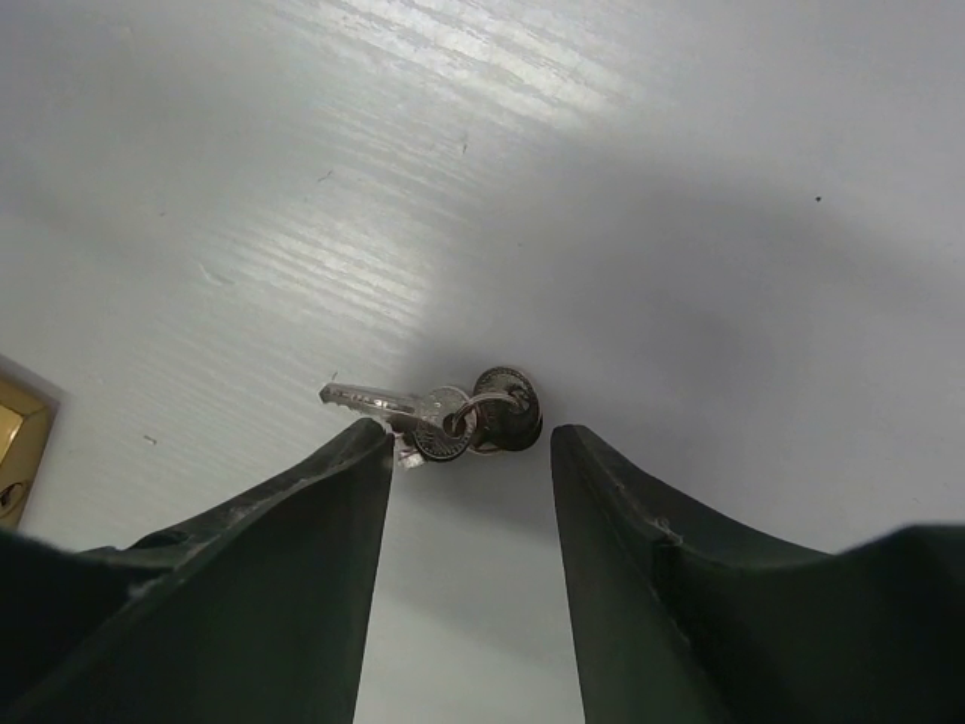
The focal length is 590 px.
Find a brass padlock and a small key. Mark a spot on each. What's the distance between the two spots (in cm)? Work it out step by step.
Brass padlock: pixel (24, 414), depth ~ 16.7 cm
Small key: pixel (510, 429), depth ~ 15.6 cm
Offset across the image ~ 13.8 cm
Depth offset = 16.7 - 15.6 = 1.1 cm
Total distance = sqrt(offset across the image**2 + depth offset**2) = sqrt(13.8**2 + 1.1**2) = 13.8 cm
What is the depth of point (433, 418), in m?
0.155
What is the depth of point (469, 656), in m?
0.188
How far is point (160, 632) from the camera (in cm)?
4.9
